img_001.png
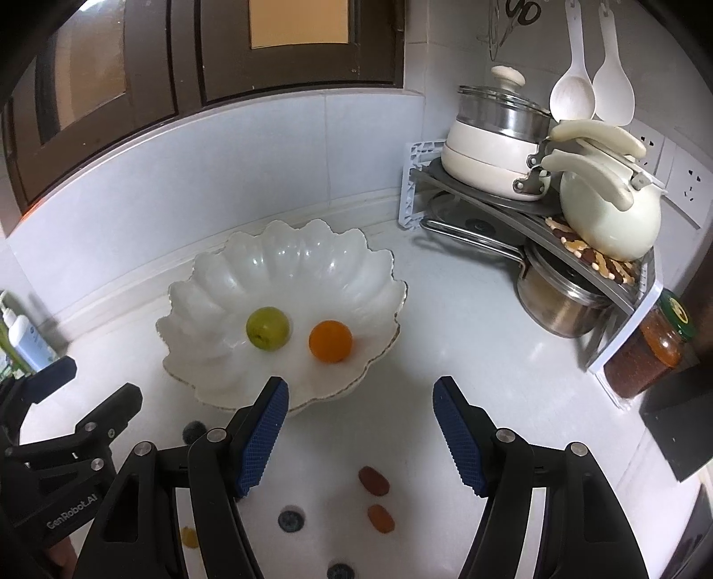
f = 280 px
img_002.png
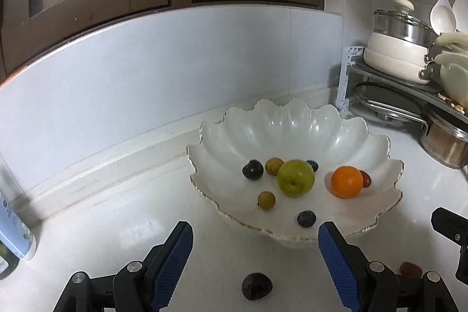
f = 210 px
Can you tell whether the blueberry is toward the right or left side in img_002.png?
right
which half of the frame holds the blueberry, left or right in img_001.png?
left
